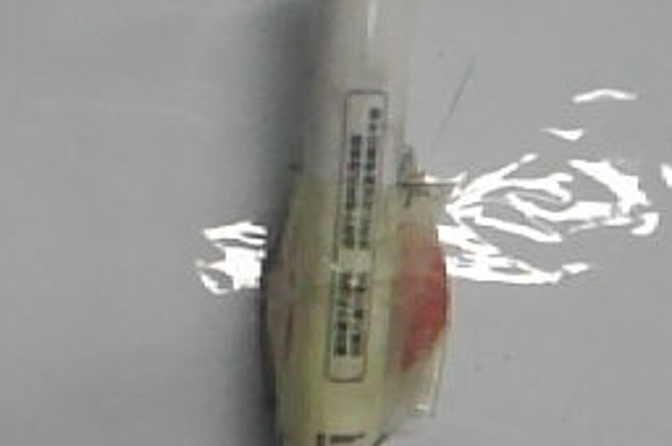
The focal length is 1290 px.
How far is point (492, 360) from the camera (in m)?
0.222
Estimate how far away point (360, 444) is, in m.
0.201
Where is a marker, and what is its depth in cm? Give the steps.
Position in the image: (345, 289)
Endpoints: (269, 320), (444, 320)
Apparent span = 444 − 269 = 175 px
Physical span ≈ 2.8 cm
Distance = focal length × physical span ÷ apparent span = 1290 × 2.8 ÷ 175 = 20.6 cm
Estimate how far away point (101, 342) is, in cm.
21.8
